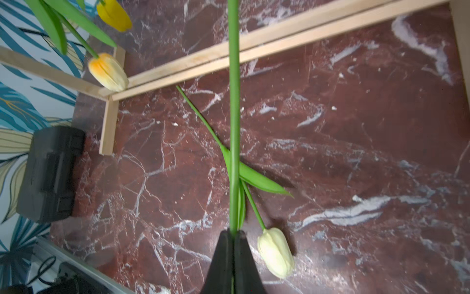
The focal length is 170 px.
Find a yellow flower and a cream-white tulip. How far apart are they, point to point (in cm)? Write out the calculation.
Yellow flower: pixel (106, 70), depth ~ 25.8 cm
Cream-white tulip: pixel (273, 247), depth ~ 18.4 cm
Offset in the image plane ~ 32.3 cm
Depth offset = 25.8 - 18.4 = 7.4 cm
Distance = sqrt(offset in the image plane**2 + depth offset**2) = sqrt(32.3**2 + 7.4**2) = 33.1 cm
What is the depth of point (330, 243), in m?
0.187
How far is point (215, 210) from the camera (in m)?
0.259
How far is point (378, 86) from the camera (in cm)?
19.0
